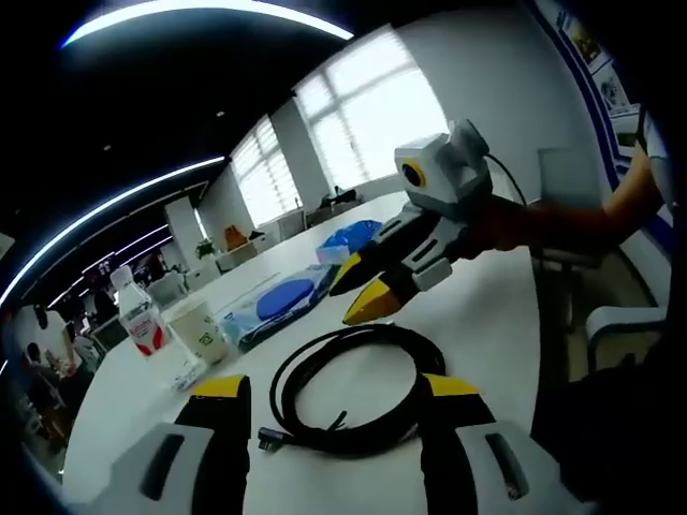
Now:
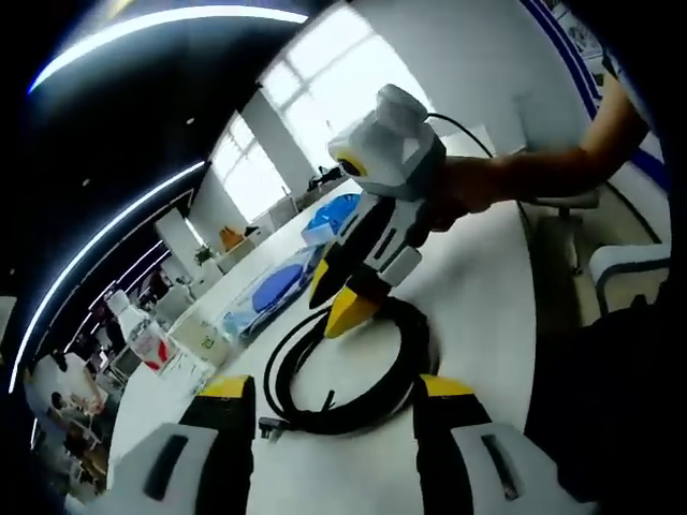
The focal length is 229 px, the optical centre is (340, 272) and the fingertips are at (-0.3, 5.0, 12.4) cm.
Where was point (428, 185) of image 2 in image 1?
[471, 212]
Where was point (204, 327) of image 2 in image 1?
[206, 323]
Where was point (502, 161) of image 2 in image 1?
[534, 209]
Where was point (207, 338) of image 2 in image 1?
[207, 335]
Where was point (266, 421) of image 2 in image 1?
[268, 432]
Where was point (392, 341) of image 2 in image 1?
[408, 375]
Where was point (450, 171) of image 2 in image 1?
[488, 207]
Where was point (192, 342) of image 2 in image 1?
[190, 336]
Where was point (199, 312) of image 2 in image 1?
[204, 307]
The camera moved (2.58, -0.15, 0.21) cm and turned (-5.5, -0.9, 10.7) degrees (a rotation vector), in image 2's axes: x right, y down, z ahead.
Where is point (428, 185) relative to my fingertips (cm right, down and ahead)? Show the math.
Same point in image 1: (471, 212)
Lens distortion: too large to triangulate
Depth ≈ 15.4 cm
Right of the camera ≈ 6.7 cm
Down from the camera ≈ -6.6 cm
Offset = (right, down, depth) − fingertips = (6.7, -6.6, 15.4) − (-0.3, 5.0, 12.4) = (7.0, -11.6, 3.0) cm
Would the fingertips close on that exact spot? no
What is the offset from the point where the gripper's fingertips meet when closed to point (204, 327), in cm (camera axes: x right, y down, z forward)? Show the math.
Same point in image 1: (206, 323)
Lens distortion: too large to triangulate
Depth ≈ 26.5 cm
Right of the camera ≈ -18.5 cm
Down from the camera ≈ 7.5 cm
Offset = (right, down, depth) − fingertips = (-18.5, 7.5, 26.5) − (-0.3, 5.0, 12.4) = (-18.2, 2.5, 14.1) cm
Would the fingertips close on that exact spot? no
